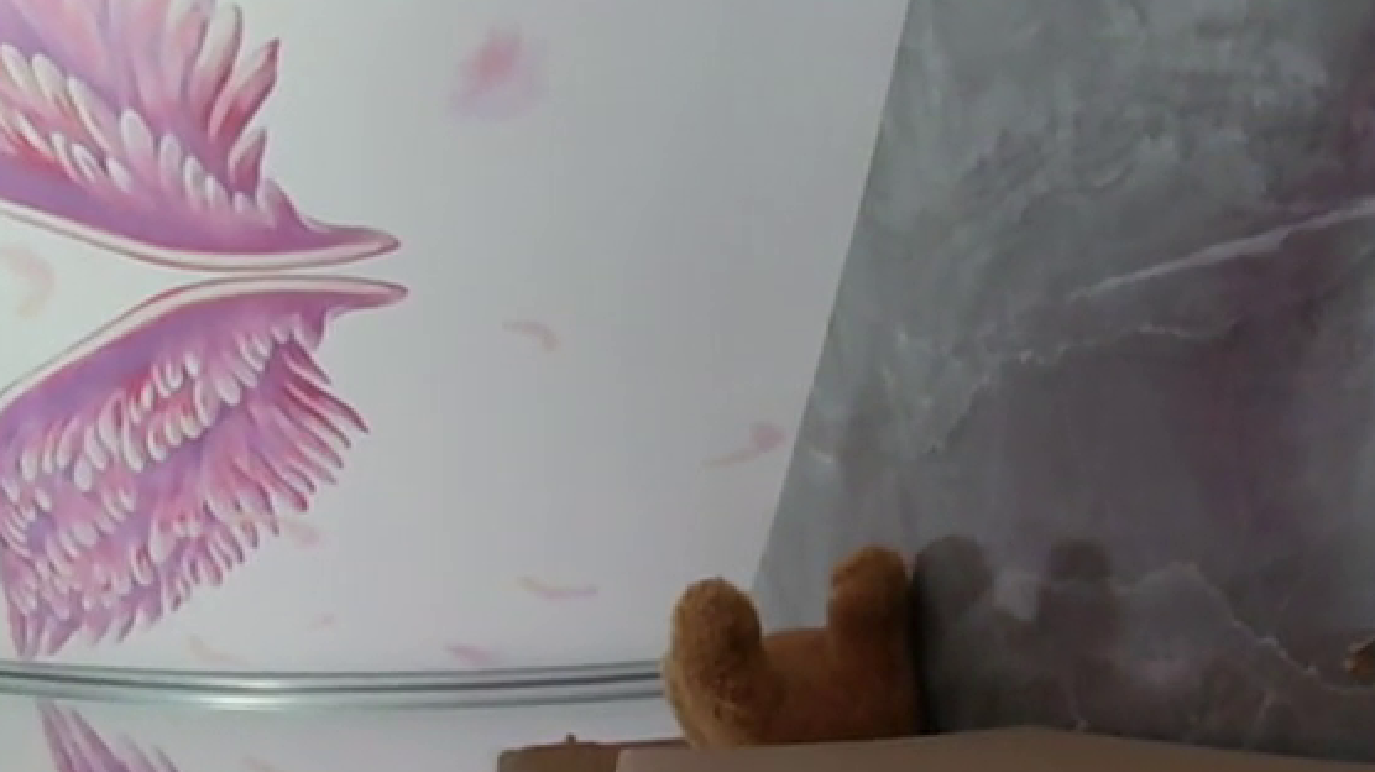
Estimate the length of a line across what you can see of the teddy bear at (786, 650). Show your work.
True span ≈ 12.5 cm
Edge pixels: (664, 660), (913, 640)
Apparent span = √((913 - 664)² + (660 - 640)²) = 250 px
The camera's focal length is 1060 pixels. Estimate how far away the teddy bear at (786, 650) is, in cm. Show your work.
Distance from the camera = focal length × true span / apparent span = 1060 × 12.5 / 250 = 53.0 cm
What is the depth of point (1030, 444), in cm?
38.4
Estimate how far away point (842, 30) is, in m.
0.496
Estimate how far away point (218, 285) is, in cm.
60.2
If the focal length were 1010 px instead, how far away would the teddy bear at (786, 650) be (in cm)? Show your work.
Distance from the camera = focal length × true span / apparent span = 1010 × 12.5 / 250 = 50.5 cm
